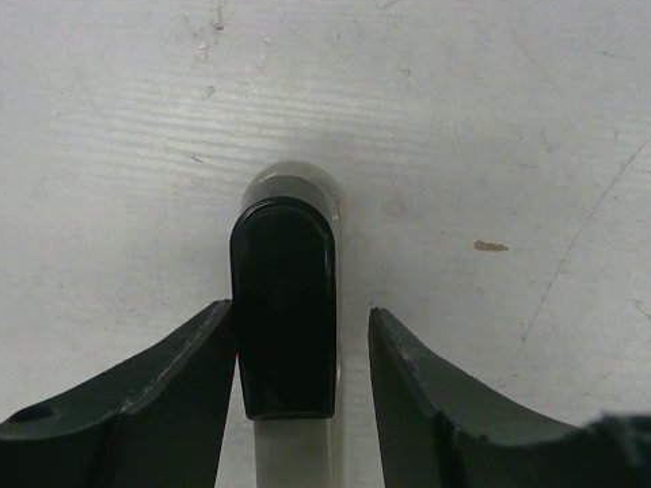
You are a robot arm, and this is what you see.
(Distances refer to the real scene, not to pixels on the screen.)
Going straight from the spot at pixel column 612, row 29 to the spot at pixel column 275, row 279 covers 0.150 meters.
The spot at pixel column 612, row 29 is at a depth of 0.187 meters.
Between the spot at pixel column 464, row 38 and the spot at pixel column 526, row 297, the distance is 0.096 meters.
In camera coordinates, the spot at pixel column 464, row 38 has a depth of 0.187 meters.
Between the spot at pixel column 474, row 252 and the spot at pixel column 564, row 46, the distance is 0.078 meters.
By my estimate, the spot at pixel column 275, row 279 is 0.136 meters from the camera.
